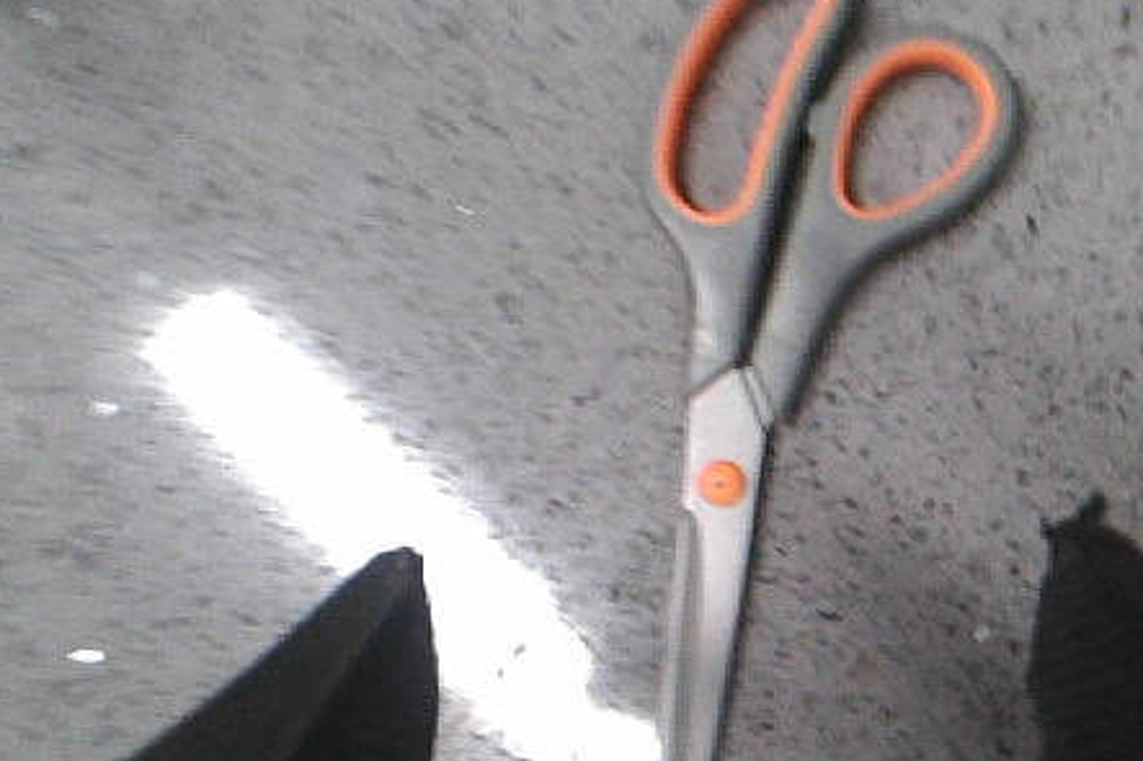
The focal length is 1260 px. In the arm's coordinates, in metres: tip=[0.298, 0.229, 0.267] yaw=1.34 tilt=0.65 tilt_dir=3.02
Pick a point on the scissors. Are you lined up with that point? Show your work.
Scissors: pixel (772, 341)
Spot straight below the gripper: (811, 640)
Offset right in the image ≈ -0.004 m
Offset up in the image ≈ 0.061 m
Image right, in the arm's axes = (cos(yaw), sin(yaw)) = (cos(1.34), sin(1.34)) = (0.229, 0.973)
Image up, in the arm's axes = (-sin(yaw), cos(yaw)) = (-0.973, 0.229)
Move = offset right × image right + offset up × image up = -0.004 × (0.229, 0.973) + 0.061 × (-0.973, 0.229) = (-0.060, 0.010) m
Target = tip + move = (0.298, 0.229) + (-0.060, 0.010) = (0.238, 0.239) m
Length of the move = √((-0.060)² + 0.010²) = 0.061 m
Lined up (within 0.02 m)? 0.061 ≥ 0.02, so no
